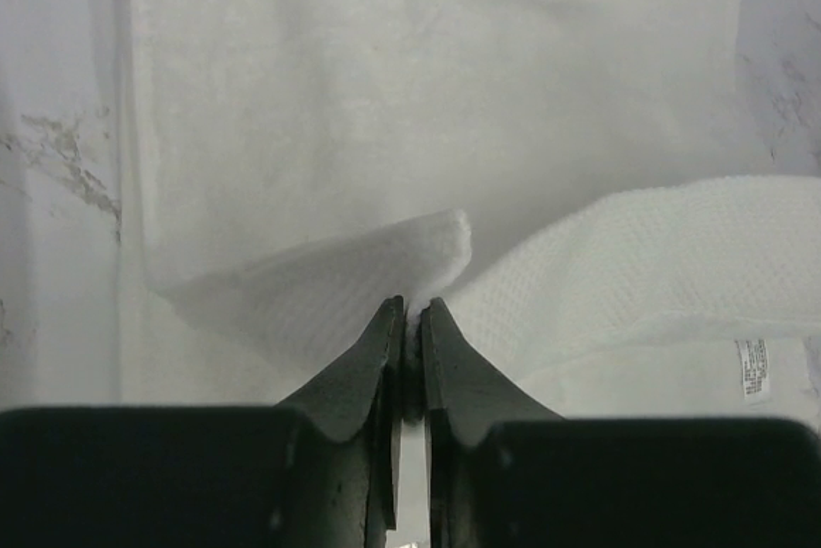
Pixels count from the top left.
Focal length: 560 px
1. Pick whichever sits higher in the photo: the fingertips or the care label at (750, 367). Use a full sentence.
The fingertips are higher in the photo.
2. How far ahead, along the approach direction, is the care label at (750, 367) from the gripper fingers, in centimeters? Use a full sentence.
Along the tool axis, the care label at (750, 367) sits beyond the tool tip by 7.6 cm.
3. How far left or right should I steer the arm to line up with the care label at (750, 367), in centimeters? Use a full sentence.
Lining my fingers up with the care label at (750, 367) takes a sideways move of 20.7 cm right.
